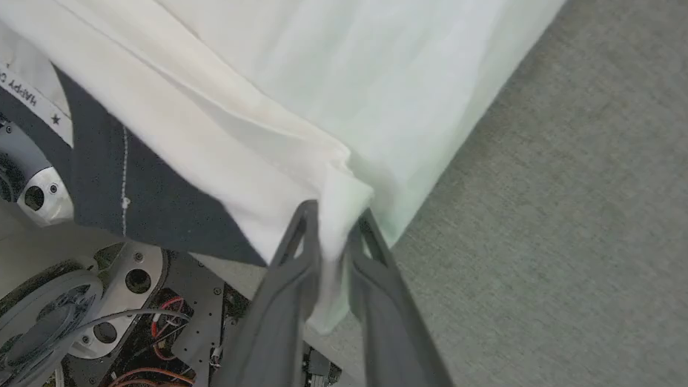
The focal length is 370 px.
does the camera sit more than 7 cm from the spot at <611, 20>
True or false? True
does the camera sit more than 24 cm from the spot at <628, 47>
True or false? False
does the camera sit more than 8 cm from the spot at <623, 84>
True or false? True
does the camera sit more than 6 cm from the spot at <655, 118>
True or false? True
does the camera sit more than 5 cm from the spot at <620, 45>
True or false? True
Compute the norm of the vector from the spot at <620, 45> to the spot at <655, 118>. 2.4 cm
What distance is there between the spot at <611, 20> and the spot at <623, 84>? 2.0 cm
